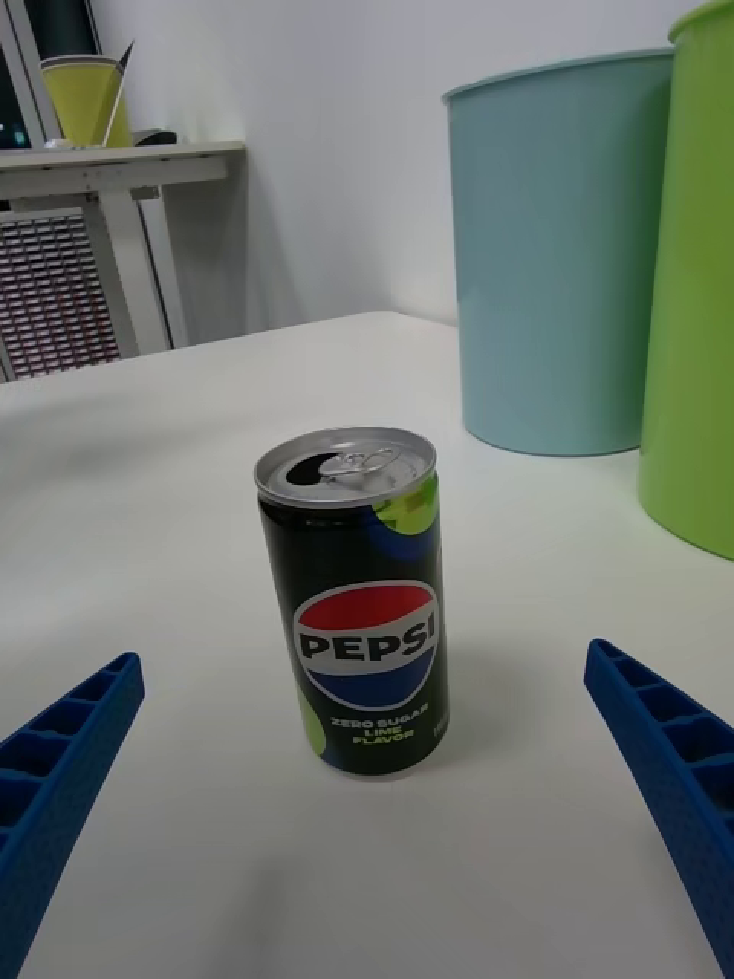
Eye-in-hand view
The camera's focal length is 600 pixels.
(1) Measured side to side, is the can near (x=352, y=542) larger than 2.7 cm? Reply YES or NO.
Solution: YES
